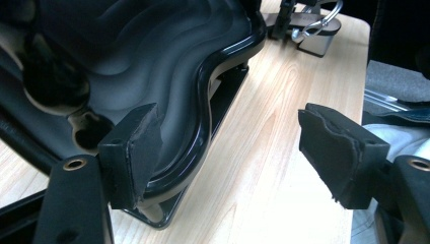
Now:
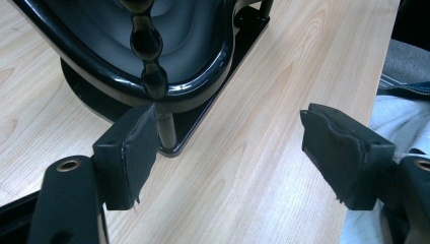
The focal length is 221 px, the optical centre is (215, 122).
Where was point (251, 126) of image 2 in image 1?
[240, 184]
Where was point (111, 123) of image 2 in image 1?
hidden
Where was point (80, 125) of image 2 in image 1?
hidden
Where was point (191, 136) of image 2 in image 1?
[180, 204]
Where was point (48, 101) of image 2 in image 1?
[31, 180]
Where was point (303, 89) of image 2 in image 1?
[288, 138]
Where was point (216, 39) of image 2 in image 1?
[193, 120]
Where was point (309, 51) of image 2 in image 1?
[290, 96]
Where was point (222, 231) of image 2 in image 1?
out of view
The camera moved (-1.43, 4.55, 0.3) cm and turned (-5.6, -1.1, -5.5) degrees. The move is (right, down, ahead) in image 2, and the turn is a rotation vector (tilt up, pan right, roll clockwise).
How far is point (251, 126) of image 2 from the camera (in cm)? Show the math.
Same point in image 1: (240, 184)
Lens distortion: small
Corrected for the turn = (240, 184) rotated by (5.6, 1.1, 5.5) degrees = (239, 164)
Disparity in y = 164 − 126 = 38 px
Pixels from centre = 164 − 122 = 42 px
Depth = (focal length × move down − pixels from centre × move ahead) ÷ disparity = (221 × 4.55 − 42 × 0.3) ÷ 38 = (1005.55 − 12.6) ÷ 38 = 992.95 ÷ 38 = 26.1 cm
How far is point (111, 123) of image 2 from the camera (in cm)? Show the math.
Same point in image 1: hidden, so can't triangulate
Depth by eye ≈ 24.9 cm
